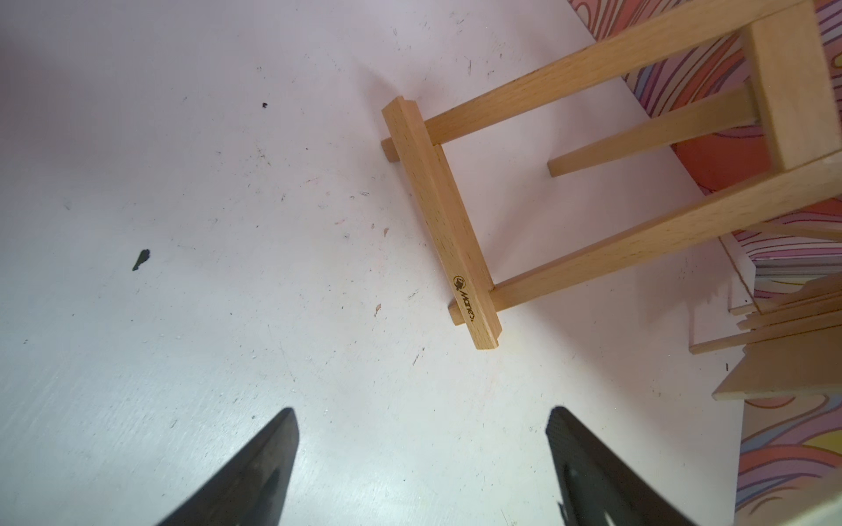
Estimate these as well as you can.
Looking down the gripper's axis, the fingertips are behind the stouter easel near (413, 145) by 162 millimetres.
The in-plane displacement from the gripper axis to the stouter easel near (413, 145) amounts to 6 millimetres left and 61 millimetres up.
